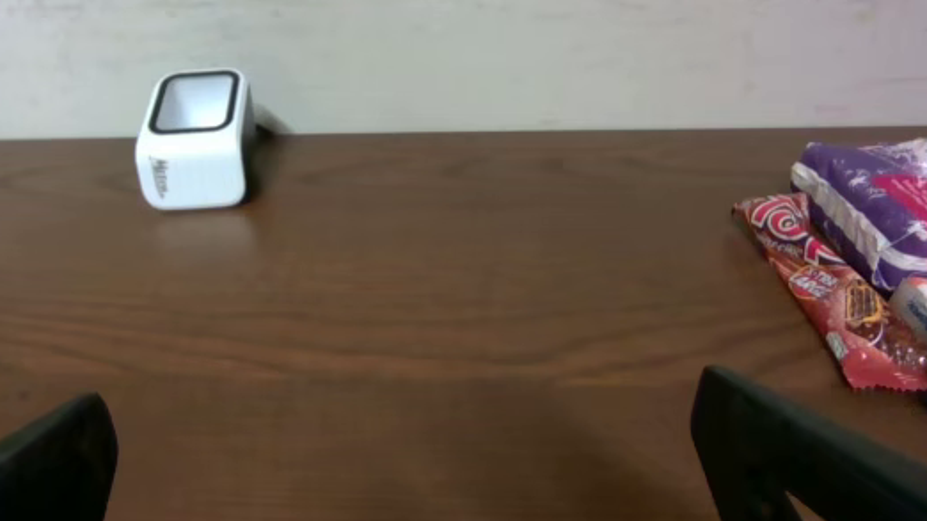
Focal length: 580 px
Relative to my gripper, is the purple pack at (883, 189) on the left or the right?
Hmm, right.
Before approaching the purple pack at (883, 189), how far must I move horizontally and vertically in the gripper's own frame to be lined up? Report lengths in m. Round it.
The gripper should go 0.31 m right and 0.06 m down.
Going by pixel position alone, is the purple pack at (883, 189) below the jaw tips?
No.
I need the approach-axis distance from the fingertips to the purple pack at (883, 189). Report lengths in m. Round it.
Close to 0.26 m.
